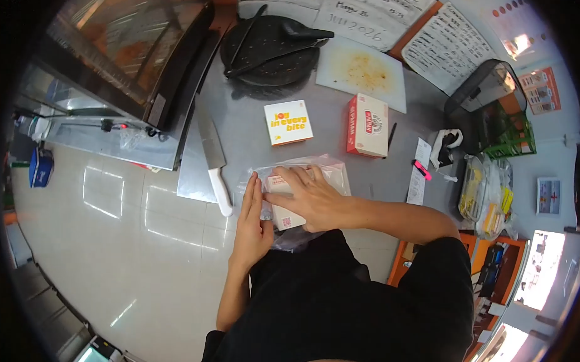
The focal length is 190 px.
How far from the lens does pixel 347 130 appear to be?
1.788ft

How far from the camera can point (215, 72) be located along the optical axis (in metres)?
0.496

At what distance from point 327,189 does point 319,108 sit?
0.983 ft

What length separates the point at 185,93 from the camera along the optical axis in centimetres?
47.8

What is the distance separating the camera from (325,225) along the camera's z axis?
0.323 metres

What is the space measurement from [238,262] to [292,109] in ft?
1.246

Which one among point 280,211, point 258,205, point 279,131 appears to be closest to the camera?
point 258,205

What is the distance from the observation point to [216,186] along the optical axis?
46.9 cm

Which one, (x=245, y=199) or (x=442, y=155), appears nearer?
(x=245, y=199)

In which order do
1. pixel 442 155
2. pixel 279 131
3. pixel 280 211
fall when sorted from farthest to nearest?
pixel 442 155 > pixel 279 131 > pixel 280 211

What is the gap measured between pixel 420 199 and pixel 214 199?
67.2 centimetres

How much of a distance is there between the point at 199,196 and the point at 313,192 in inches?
12.49

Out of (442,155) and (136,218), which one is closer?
(442,155)

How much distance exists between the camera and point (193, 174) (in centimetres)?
47.1

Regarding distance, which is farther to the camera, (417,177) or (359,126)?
(417,177)

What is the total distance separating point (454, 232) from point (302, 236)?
31.4cm

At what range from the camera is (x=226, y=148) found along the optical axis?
19.58 inches

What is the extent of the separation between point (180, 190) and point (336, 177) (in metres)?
0.414

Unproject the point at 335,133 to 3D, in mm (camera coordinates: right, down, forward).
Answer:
(133, -141, 542)

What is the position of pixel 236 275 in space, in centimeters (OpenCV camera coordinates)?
(-10.1, 17.6, 31.9)

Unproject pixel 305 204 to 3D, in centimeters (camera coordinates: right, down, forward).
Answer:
(2.6, 4.1, 32.7)

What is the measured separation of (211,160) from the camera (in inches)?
18.92

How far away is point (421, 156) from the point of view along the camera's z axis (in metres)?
0.580
